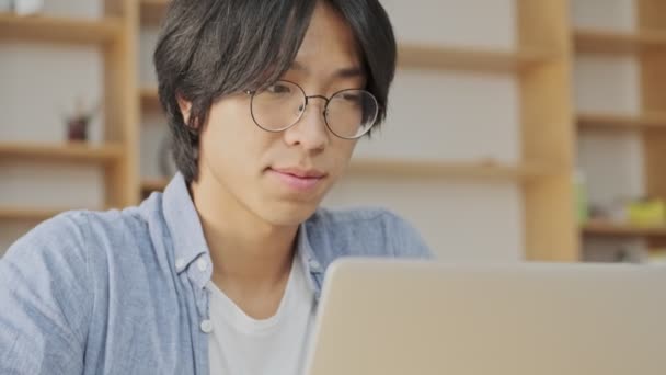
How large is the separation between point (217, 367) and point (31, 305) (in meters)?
0.32

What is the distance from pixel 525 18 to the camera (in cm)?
761

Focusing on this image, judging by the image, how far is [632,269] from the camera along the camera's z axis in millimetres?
1710

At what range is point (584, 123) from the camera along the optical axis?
7.73m

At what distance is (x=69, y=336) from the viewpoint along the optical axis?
219cm

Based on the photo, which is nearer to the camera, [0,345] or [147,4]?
[0,345]

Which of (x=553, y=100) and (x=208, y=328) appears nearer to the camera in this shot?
(x=208, y=328)

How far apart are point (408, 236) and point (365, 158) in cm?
405

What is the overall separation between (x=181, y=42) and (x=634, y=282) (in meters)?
0.98

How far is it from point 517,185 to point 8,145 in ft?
7.75

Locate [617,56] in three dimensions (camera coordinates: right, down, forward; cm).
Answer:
(122, -56, 800)

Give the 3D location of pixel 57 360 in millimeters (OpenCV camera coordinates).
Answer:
(-316, 198, 2135)

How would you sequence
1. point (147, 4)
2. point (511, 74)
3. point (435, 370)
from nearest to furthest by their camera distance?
point (435, 370)
point (147, 4)
point (511, 74)

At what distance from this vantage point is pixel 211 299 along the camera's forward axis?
8.12 feet

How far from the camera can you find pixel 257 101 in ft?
7.83

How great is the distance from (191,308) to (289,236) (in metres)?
0.26

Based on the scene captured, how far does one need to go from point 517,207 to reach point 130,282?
5394 mm

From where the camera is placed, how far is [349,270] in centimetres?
157

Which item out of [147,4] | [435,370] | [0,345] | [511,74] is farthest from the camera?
[511,74]

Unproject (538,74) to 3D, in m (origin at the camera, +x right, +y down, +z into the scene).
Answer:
(0.83, -0.46, 7.51)

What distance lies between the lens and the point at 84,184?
6.68 meters

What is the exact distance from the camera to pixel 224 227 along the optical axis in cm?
254
